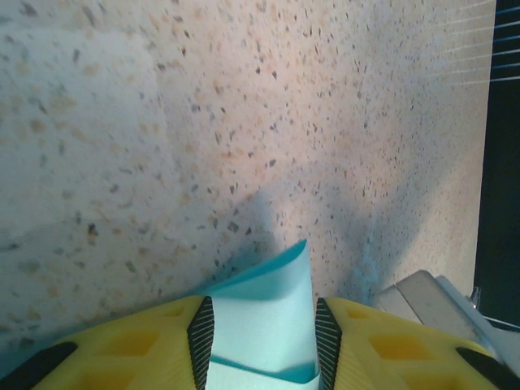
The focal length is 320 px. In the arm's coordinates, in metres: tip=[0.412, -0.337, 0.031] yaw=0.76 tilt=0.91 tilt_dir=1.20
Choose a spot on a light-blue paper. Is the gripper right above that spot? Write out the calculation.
Light-blue paper: pixel (264, 305)
Where the gripper would land: (228, 295)
Gap right in the picture ≈ 0.014 m
Gap up in the picture ≈ -0.007 m
Picture right, in the arm's axes = (cos(yaw), sin(yaw)) = (cos(0.76), sin(0.76)) = (0.725, 0.689)
Picture up, in the arm's axes = (-sin(yaw), cos(yaw)) = (-0.689, 0.725)
Move = gap right × picture right + gap up × picture up = 0.014 × (0.725, 0.689) + (-0.007) × (-0.689, 0.725) = (0.015, 0.005) m
Target = tip + move = (0.412, -0.337) + (0.015, 0.005) = (0.427, -0.332) m
Length of the move = √(0.015² + 0.005²) = 0.016 m
Lined up (within 0.02 m)? 0.016 < 0.02, so yes
